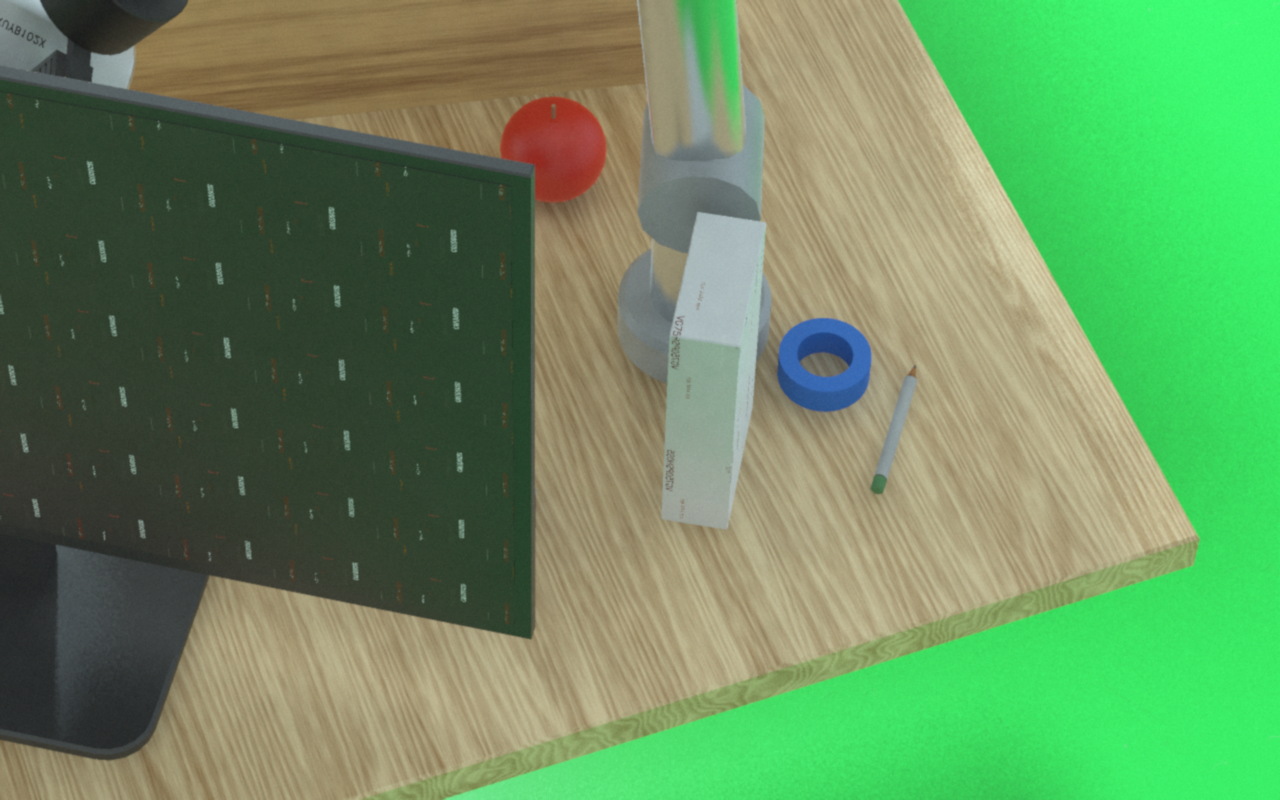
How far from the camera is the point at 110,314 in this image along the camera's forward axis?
6.167 feet

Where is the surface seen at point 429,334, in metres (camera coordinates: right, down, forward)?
(-0.099, -0.031, 1.836)

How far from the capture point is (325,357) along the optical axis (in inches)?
73.57

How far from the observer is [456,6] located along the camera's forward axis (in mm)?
2276

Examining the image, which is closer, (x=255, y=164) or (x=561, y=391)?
(x=255, y=164)

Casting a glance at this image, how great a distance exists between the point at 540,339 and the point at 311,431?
33.8cm

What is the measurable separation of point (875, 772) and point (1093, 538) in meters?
0.781

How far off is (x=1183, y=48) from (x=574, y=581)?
1.377 m

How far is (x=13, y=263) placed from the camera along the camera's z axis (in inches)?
73.40

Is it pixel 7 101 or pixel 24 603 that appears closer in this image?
pixel 7 101

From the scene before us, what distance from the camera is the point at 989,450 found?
2.198m

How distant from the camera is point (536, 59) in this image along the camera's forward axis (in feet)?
7.625

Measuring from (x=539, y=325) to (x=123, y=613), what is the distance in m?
0.304

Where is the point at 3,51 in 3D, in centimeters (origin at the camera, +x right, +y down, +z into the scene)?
(-33.2, -18.2, 203.1)

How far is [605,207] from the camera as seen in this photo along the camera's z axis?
229.8 cm

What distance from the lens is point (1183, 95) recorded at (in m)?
3.323

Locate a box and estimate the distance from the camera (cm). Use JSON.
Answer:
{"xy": [712, 369], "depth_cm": 204.7}

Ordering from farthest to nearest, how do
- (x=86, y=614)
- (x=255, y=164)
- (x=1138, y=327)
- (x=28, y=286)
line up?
(x=1138, y=327)
(x=86, y=614)
(x=28, y=286)
(x=255, y=164)
